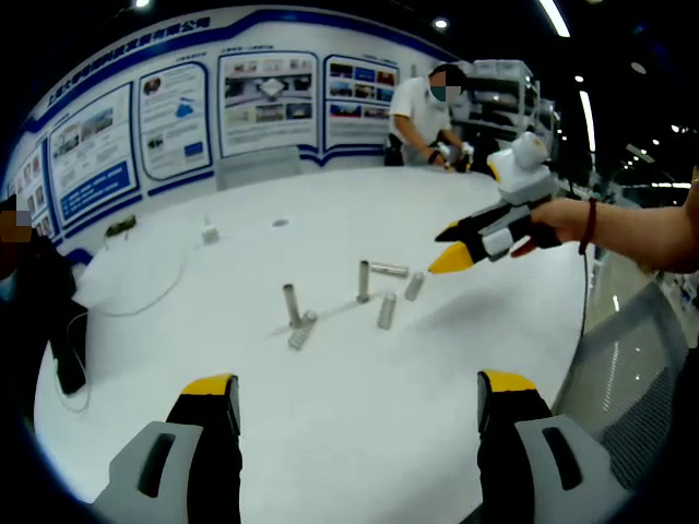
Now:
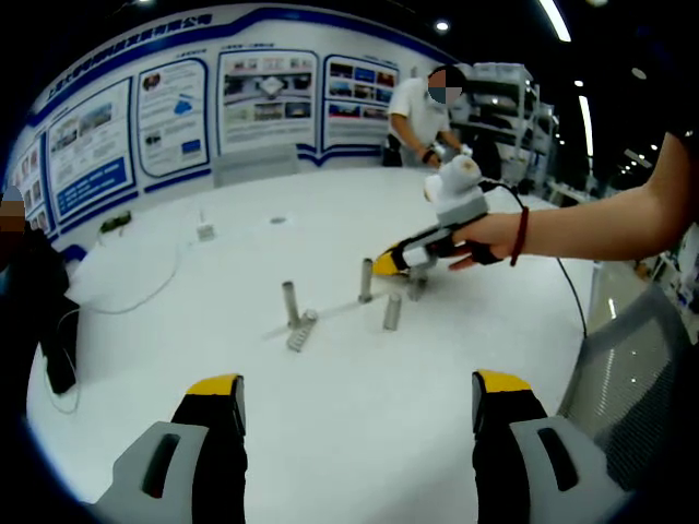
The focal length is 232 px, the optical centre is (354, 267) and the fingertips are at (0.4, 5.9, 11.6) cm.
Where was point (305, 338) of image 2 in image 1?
[305, 337]
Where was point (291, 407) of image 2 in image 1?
[290, 402]
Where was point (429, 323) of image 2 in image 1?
[425, 322]
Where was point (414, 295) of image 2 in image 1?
[410, 295]
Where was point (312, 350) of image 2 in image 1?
[313, 349]
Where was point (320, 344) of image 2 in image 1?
[320, 343]
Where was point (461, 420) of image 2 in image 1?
[462, 420]
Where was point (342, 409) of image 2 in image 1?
[339, 404]
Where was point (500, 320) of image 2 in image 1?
[498, 318]
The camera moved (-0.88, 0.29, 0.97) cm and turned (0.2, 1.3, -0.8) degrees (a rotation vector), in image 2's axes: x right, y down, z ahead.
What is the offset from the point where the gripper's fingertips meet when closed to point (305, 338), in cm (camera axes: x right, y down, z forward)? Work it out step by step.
Match in image 1: (305, 337)
Lens distortion: small
Corrected for the turn = (305, 337) rotated by (-0.2, -1.3, 0.8) degrees = (298, 338)
Parallax in x = 298 - 305 = -7 px, too small to triangulate
Estimated depth ≈ 23.6 cm
Right of the camera ≈ -5.2 cm
Down from the camera ≈ 7.7 cm
Offset = (right, down, depth) - fingertips = (-5.2, 7.7, 23.6) - (0.4, 5.9, 11.6) = (-5.6, 1.8, 12.0) cm
Between the fingers? no
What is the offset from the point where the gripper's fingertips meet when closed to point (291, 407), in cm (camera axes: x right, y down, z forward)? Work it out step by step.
Match in image 1: (290, 402)
Lens distortion: too large to triangulate
Estimated depth ≈ 16.9 cm
Right of the camera ≈ -5.5 cm
Down from the camera ≈ 12.2 cm
Offset = (right, down, depth) - fingertips = (-5.5, 12.2, 16.9) - (0.4, 5.9, 11.6) = (-5.9, 6.3, 5.3) cm
Between the fingers? no
